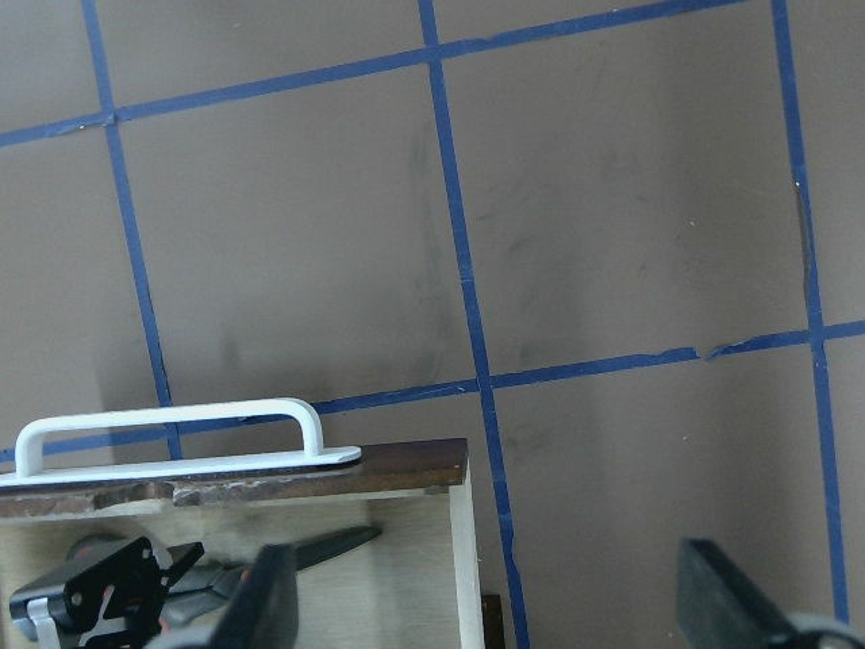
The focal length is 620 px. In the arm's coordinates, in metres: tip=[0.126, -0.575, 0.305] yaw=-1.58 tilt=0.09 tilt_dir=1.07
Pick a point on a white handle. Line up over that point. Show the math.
White handle: pixel (31, 438)
Going straight down, the gripper lands at: (484, 380)
Error right in the image ≈ -0.244 m
Error up in the image ≈ -0.009 m
Image right, in the arm's axes = (cos(yaw), sin(yaw)) = (cos(-1.58), sin(-1.58)) = (-0.009, -1.000)
Image up, in the arm's axes = (-sin(yaw), cos(yaw)) = (1.000, -0.009)
Move = error right × image right + error up × image up = -0.244 × (-0.009, -1.000) + (-0.009) × (1.000, -0.009) = (-0.007, 0.244) m
New position = tip + move = (0.126, -0.575) + (-0.007, 0.244) = (0.119, -0.331) m
Distance to move = √((-0.007)² + 0.244²) = 0.244 m
Lined up before moving (within 0.02 m)? 0.244 ≥ 0.02, so no
